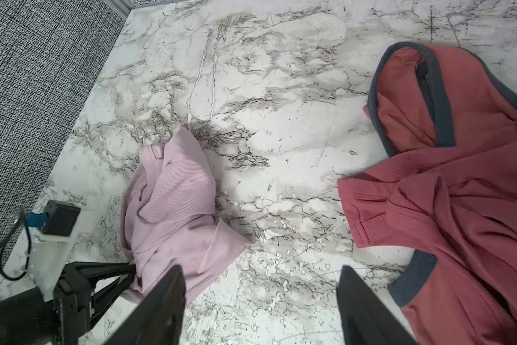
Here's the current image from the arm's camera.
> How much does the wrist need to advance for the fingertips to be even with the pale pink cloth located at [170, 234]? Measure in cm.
16.5
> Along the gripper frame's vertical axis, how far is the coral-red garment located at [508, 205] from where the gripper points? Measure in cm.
down: 3.3
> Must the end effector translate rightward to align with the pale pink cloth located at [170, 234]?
no
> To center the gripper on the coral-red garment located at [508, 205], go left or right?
right
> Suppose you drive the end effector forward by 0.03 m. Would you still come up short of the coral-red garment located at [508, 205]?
yes
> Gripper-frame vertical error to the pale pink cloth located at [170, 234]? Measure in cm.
down: 14.9
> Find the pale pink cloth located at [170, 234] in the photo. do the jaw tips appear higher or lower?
lower
